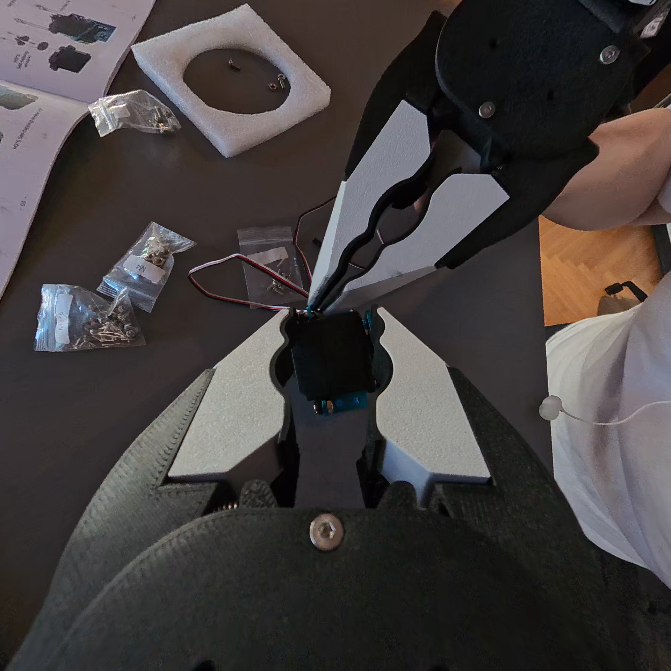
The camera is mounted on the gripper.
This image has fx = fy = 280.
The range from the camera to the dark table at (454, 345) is 22 cm.
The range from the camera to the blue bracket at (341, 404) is 15 cm.
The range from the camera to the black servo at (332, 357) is 15 cm.
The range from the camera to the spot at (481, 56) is 11 cm.
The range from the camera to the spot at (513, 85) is 11 cm.
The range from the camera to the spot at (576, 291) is 160 cm.
